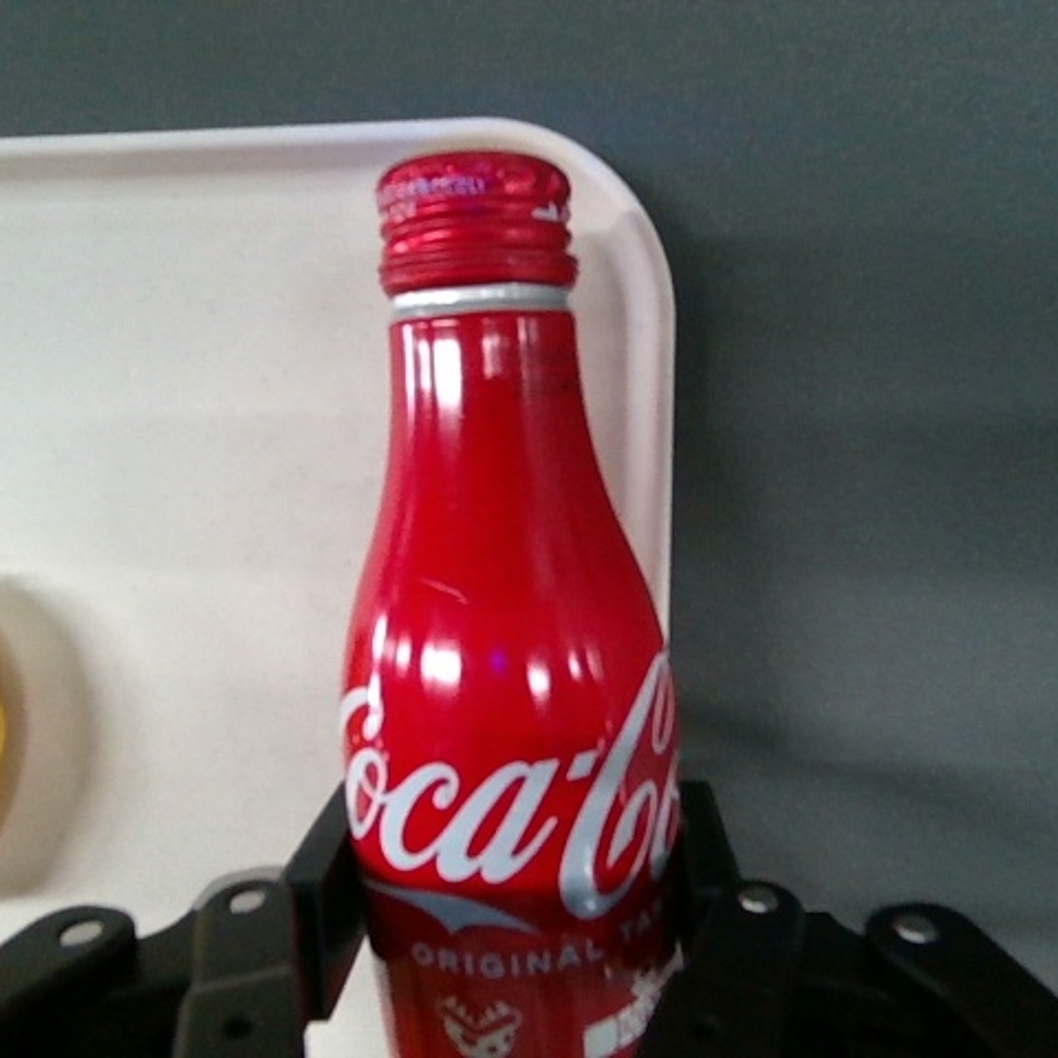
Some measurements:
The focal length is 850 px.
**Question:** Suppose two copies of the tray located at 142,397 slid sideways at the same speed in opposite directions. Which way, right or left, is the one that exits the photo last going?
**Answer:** Right.

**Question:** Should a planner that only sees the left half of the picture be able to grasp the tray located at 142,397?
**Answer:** Yes.

